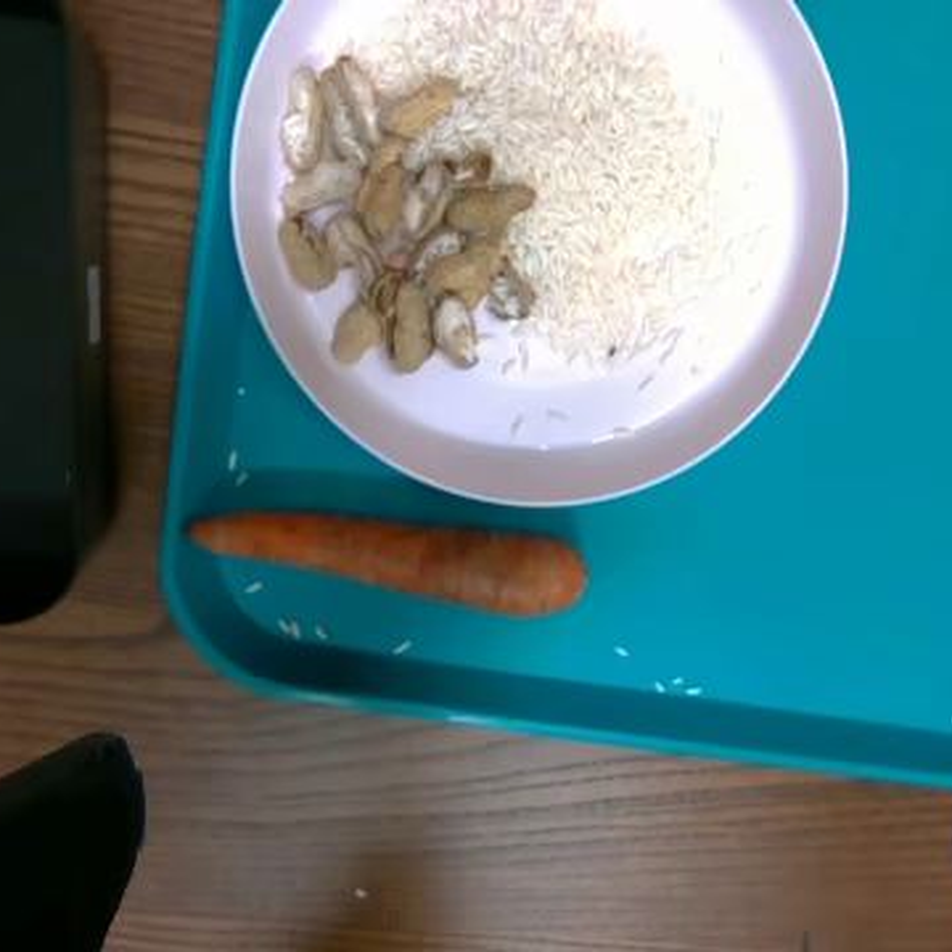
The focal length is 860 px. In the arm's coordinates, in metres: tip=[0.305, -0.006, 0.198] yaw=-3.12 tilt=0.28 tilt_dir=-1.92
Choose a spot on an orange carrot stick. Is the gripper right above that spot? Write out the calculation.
Orange carrot stick: pixel (506, 572)
Where the gripper would land: (488, 470)
Offset right in the picture ~ 0.004 m
Offset up in the picture ~ -0.030 m
Picture right, in the arm's axes = (cos(yaw), sin(yaw)) = (cos(-3.12), sin(-3.12)) = (-1.000, -0.022)
Picture up, in the arm's axes = (-sin(yaw), cos(yaw)) = (0.022, -1.000)
Move = offset right * picture right + offset up * picture up = 0.004 * (-1.000, -0.022) + (-0.030) * (0.022, -1.000) = (-0.005, 0.030) m
Goal = tip + move = (0.305, -0.006) + (-0.005, 0.030) = (0.300, 0.024) m
Length of the move = sqrt((-0.005)**2 + 0.030**2) = 0.030 m
Lined up (within 0.02 m)? 0.030 >= 0.02, so no
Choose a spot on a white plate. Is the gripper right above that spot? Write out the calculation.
White plate: pixel (559, 435)
Where the gripper would land: (488, 470)
Offset right in the picture ~ 0.023 m
Offset up in the picture ~ 0.010 m
Picture right, in the arm's axes = (cos(yaw), sin(yaw)) = (cos(-3.12), sin(-3.12)) = (-1.000, -0.022)
Picture up, in the arm's axes = (-sin(yaw), cos(yaw)) = (0.022, -1.000)
Move = offset right * picture right + offset up * picture up = 0.023 * (-1.000, -0.022) + 0.010 * (0.022, -1.000) = (-0.023, -0.011) m
Goal = tip + move = (0.305, -0.006) + (-0.023, -0.011) = (0.282, -0.017) m
Length of the move = sqrt((-0.023)**2 + (-0.011)**2) = 0.025 m
Lined up (within 0.02 m)? 0.025 >= 0.02, so no
